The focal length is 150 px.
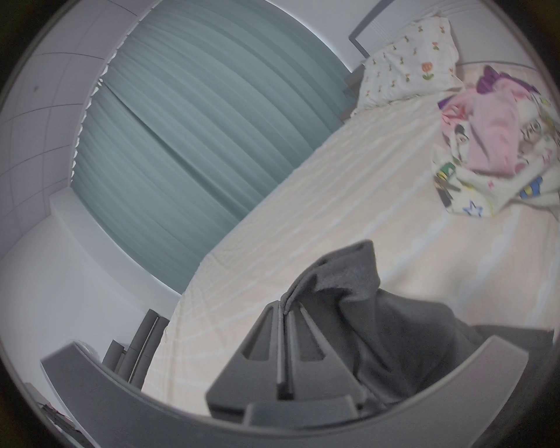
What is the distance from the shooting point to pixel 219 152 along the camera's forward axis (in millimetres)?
1154

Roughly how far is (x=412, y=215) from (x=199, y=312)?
2.241 ft

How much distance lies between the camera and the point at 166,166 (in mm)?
1176

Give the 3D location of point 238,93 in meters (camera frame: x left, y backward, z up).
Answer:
(0.323, -0.942, 1.031)

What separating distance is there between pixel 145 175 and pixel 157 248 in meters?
0.94

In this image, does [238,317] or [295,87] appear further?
[295,87]

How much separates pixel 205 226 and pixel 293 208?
50.16 inches

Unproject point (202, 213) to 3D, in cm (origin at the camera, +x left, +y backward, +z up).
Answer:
(77.2, -141.1, 10.9)

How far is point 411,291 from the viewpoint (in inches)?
4.58

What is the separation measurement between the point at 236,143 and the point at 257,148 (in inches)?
7.03

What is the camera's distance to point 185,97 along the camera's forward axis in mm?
905

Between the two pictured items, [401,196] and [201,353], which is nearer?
[401,196]

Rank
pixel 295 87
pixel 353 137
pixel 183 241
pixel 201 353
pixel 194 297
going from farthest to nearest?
pixel 183 241 → pixel 295 87 → pixel 194 297 → pixel 353 137 → pixel 201 353

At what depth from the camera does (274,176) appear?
1.27 m

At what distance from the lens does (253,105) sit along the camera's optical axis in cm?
99.7

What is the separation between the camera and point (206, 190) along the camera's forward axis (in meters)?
1.28

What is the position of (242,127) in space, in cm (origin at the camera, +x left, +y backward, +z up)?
(29.5, -107.2, 78.1)

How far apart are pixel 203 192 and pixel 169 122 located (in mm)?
727

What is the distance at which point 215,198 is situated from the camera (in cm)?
130.4

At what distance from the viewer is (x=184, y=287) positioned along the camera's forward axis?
6.354 feet

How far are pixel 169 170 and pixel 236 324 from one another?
1500 mm

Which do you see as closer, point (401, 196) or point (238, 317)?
point (401, 196)

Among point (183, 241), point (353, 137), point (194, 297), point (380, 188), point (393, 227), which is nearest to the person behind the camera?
point (393, 227)
